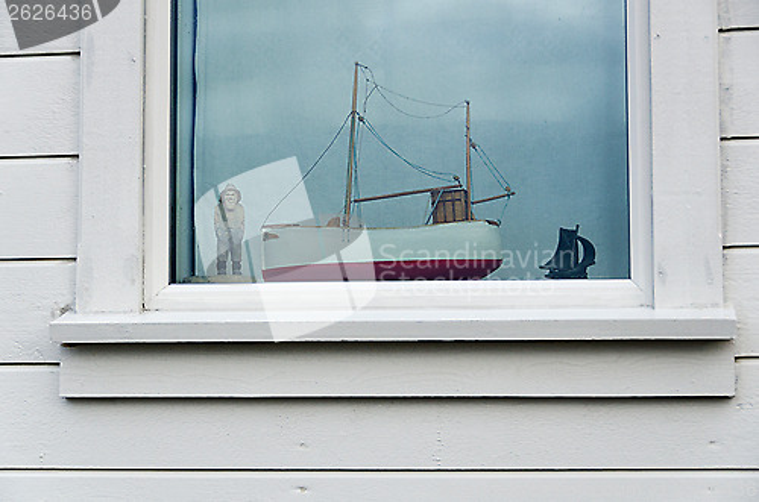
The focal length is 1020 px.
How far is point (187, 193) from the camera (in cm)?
158.2
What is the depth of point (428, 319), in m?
1.45
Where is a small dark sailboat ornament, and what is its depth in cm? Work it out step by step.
Pixel: (570, 257)
Edges: (557, 278), (579, 225)
Span in pixels = √((579 - 557)² + (278 - 225)²) = 57 px
Actual span ≈ 8.6 cm
Distance = focal length · actual span / span in pixels = 1020 · 8.6 / 57 = 153.9 cm
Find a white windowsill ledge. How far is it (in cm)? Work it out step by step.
Pixel: (403, 326)
Edges: (50, 326), (730, 326)
Span in pixels = 730 - 50 = 680 px
Actual span ≈ 95.9 cm
Distance = focal length · actual span / span in pixels = 1020 · 95.9 / 680 = 143.8 cm
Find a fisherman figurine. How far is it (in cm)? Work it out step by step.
Pixel: (229, 229)
Edges: (229, 184), (233, 273)
Span in pixels = √((233 - 229)² + (273 - 184)²) = 89 px
Actual span ≈ 14.0 cm
Distance = focal length · actual span / span in pixels = 1020 · 14.0 / 89 = 160.4 cm
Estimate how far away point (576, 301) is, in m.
1.49
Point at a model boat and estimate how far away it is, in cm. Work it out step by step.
Pixel: (389, 246)
Edges: (264, 249), (498, 222)
Span in pixels = √((498 - 264)² + (249 - 222)²) = 236 px
Actual span ≈ 36.2 cm
Distance = focal length · actual span / span in pixels = 1020 · 36.2 / 236 = 156.5 cm
